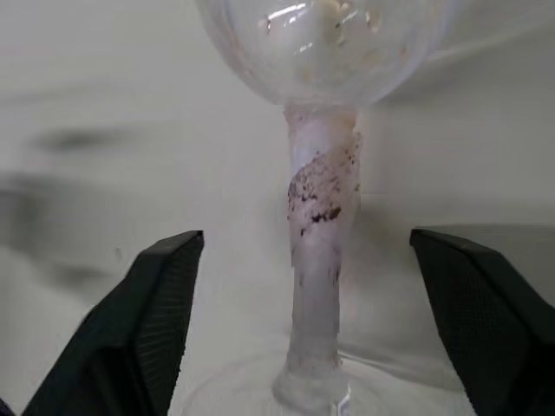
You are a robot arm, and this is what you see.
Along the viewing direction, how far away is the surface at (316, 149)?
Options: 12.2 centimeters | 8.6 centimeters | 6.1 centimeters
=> 8.6 centimeters
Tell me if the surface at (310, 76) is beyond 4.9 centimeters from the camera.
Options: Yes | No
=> Yes
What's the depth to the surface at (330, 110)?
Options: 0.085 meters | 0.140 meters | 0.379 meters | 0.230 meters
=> 0.085 meters
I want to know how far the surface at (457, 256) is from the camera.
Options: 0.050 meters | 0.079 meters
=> 0.079 meters
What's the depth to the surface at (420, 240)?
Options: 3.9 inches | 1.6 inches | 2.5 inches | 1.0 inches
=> 3.9 inches
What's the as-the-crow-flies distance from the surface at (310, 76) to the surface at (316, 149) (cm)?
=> 2.2 centimeters
